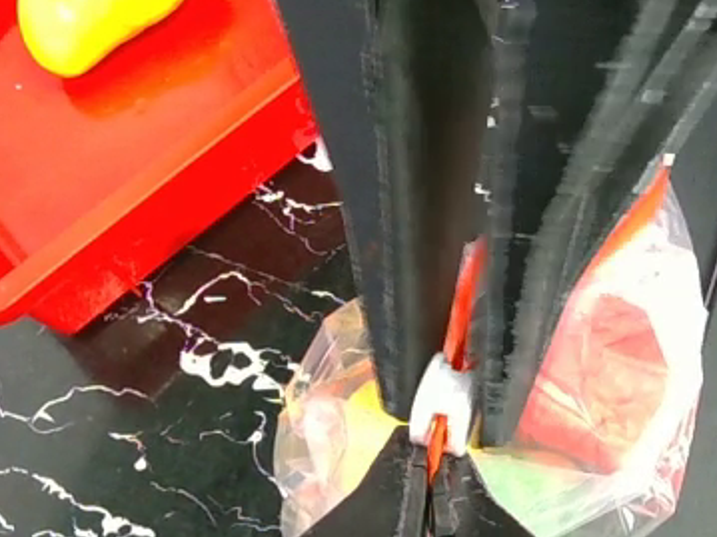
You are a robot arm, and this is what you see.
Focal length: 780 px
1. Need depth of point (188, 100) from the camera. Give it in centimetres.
46.4
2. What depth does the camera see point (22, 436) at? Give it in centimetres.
39.9
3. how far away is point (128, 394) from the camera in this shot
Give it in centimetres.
40.0
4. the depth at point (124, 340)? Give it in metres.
0.413
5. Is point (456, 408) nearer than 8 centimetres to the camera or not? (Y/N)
N
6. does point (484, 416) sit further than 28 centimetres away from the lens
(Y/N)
N
